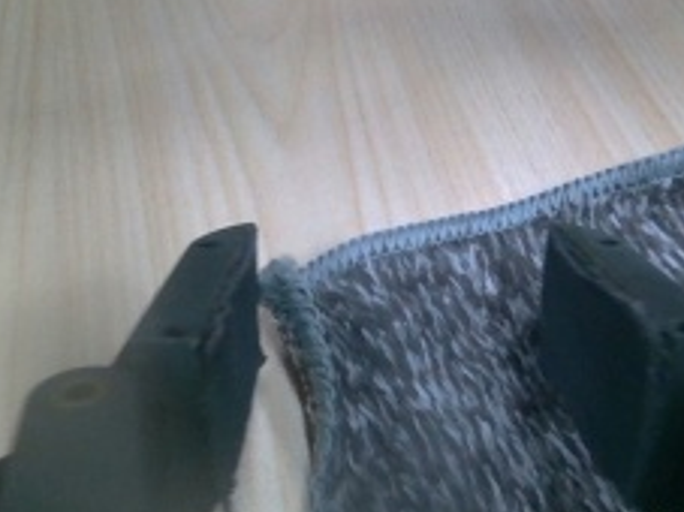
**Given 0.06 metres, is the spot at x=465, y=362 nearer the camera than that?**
no

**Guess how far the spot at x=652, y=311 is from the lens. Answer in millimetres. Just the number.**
71

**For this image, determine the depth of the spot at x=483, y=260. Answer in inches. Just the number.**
4.6

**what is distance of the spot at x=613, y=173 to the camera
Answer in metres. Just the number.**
0.120

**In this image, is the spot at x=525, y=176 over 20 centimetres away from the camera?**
no

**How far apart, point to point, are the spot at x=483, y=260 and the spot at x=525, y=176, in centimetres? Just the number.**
2.3

